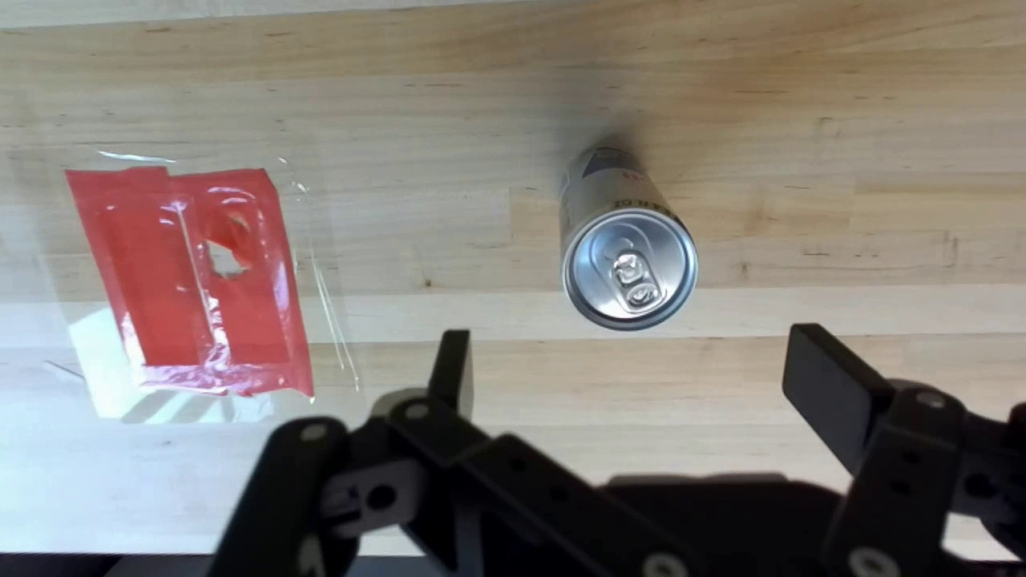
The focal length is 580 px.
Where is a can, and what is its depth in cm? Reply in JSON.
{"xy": [625, 239], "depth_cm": 22.1}
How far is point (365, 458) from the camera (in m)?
0.104
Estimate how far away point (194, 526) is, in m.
0.465
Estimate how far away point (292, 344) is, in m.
0.398
